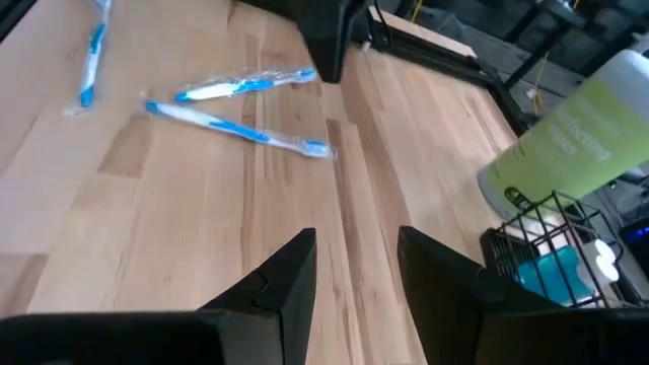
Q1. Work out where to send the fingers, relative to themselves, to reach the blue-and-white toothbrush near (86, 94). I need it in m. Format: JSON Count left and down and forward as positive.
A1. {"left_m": 0.227, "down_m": -0.028, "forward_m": 0.199}

